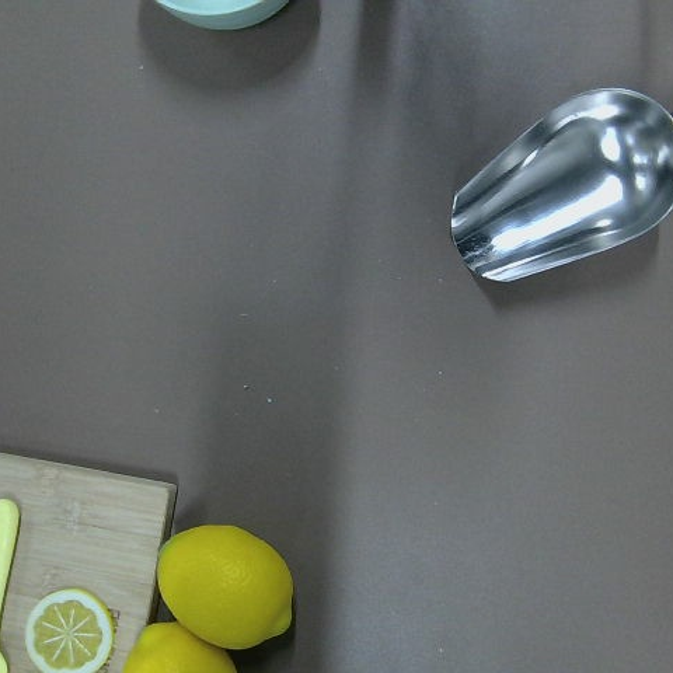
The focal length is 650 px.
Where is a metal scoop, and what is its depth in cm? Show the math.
Pixel: (595, 174)
Endpoints: (603, 90), (665, 213)
Span in pixels = √((665 - 603)² + (213 - 90)²) = 138 px
True span ≈ 8.6 cm
Distance from the camera = focal length × true span / span in pixels = 650 × 8.6 / 138 = 40.5 cm
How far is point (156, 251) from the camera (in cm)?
45.9
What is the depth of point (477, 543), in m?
0.425
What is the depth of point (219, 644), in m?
0.385
